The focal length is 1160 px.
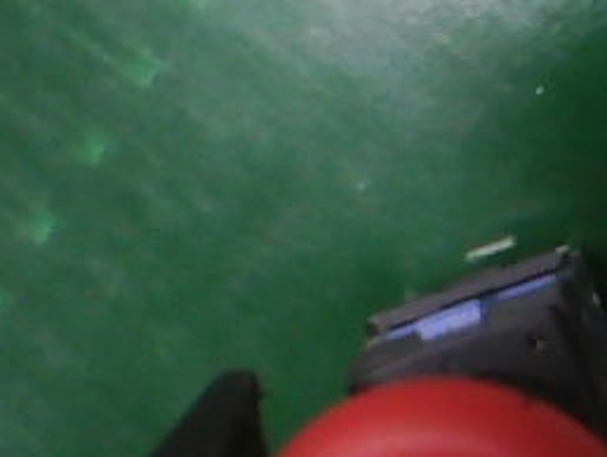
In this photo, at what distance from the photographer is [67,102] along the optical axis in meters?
0.18

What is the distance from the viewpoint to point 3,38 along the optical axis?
182 millimetres

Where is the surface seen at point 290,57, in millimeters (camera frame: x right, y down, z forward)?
(-2, -25, 171)

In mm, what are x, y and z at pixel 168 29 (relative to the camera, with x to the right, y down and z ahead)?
(-20, -30, 175)

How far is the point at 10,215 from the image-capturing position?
0.19 metres

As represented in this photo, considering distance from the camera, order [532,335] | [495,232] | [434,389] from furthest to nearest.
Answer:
[495,232]
[532,335]
[434,389]

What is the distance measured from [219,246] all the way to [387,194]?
0.03 m

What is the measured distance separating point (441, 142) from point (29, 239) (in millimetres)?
66

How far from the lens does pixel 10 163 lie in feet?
0.61

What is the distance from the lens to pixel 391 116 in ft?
0.55

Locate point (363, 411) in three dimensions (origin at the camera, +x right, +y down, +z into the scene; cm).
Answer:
(0.5, 1.5, 9.8)

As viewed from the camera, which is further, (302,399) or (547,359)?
(302,399)

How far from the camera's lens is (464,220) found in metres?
0.17

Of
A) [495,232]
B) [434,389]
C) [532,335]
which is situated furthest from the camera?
[495,232]

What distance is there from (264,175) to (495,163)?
35 millimetres

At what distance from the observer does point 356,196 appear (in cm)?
17.2

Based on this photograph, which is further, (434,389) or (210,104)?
(210,104)

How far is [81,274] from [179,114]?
0.03 meters

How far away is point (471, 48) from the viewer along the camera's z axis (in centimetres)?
16.4

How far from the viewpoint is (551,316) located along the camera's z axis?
119 millimetres

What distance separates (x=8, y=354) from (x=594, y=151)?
9.7 centimetres

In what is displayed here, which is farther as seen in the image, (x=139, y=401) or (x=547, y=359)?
(x=139, y=401)
